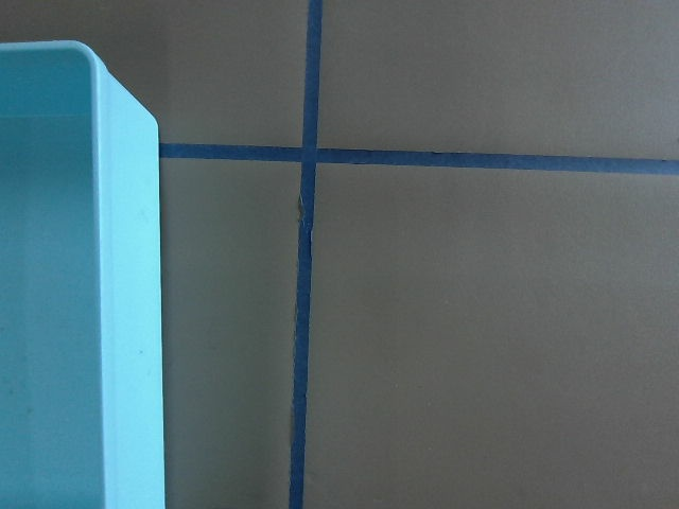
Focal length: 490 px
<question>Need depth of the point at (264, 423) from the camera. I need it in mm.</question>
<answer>351 mm</answer>
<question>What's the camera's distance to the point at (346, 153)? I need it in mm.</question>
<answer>345 mm</answer>
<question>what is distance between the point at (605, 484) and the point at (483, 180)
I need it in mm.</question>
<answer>233 mm</answer>
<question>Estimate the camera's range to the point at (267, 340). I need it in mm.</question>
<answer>349 mm</answer>
